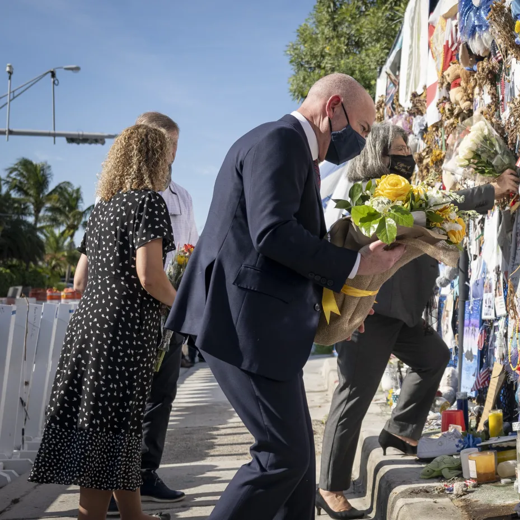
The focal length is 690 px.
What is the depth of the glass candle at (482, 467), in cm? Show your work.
Edges: (482, 451), (482, 482)
Actual span across the view ~ 17.7 cm
Span in pixels = 482 - 451 = 31 px
Distance = focal length * actual span / span in pixels = 690 * 17.7 / 31 = 394.0 cm
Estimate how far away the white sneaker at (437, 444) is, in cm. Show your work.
Edges: (417, 446), (461, 437)
Actual span across the view ~ 28.8 cm
Span in pixels = sqrt((461 - 417)**2 + (446 - 437)**2) = 45 px
Distance = focal length * actual span / span in pixels = 690 * 28.8 / 45 = 441.6 cm
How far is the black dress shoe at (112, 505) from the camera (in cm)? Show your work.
Edges: (113, 495), (113, 516)
Actual span across the view ~ 13.3 cm
Span in pixels = 516 - 495 = 21 px
Distance = focal length * actual span / span in pixels = 690 * 13.3 / 21 = 437.0 cm
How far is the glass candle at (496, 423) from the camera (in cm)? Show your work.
Edges: (495, 409), (496, 436)
Actual span across the view ~ 17.5 cm
Span in pixels = sqrt((496 - 495)**2 + (436 - 409)**2) = 27 px
Distance = focal length * actual span / span in pixels = 690 * 17.5 / 27 = 447.2 cm
